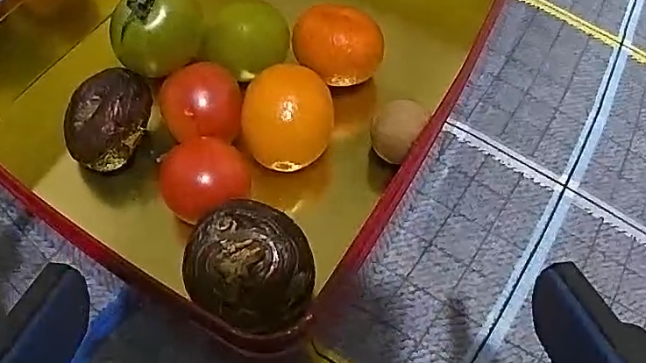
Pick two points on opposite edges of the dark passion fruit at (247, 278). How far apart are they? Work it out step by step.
Real size: about 3.9 cm
Edges: (225, 331), (278, 210)
Size in the image = sqrt((278 - 225)^2 + (331 - 210)^2) = 132 px
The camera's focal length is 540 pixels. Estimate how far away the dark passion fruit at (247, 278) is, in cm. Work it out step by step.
Depth = focal length * real size / size in the image = 540 * 3.9 / 132 = 16.0 cm
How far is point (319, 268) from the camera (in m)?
0.178
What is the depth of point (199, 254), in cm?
15.0
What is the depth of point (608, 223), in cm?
18.8
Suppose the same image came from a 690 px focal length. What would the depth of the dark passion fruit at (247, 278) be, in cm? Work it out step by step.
Depth = focal length * real size / size in the image = 690 * 3.9 / 132 = 20.4 cm
